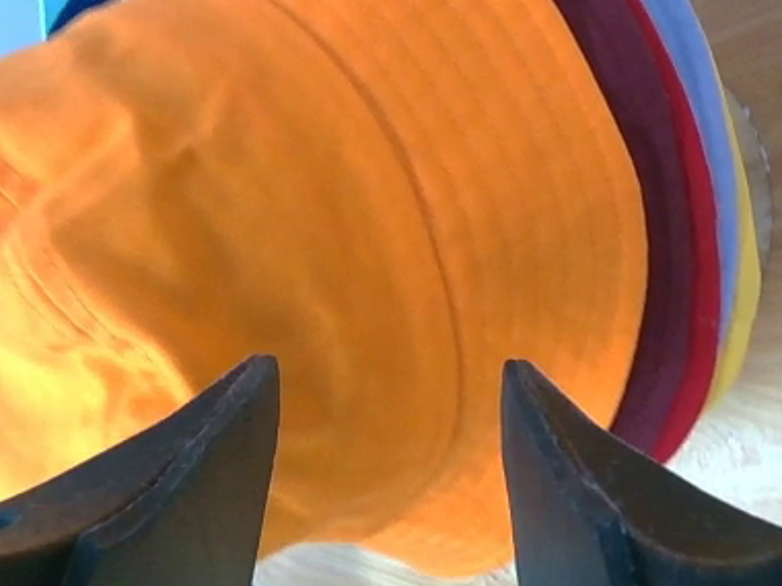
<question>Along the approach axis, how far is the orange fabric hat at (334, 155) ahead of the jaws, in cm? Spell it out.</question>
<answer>six centimetres</answer>
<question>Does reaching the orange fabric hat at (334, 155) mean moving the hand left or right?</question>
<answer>left</answer>
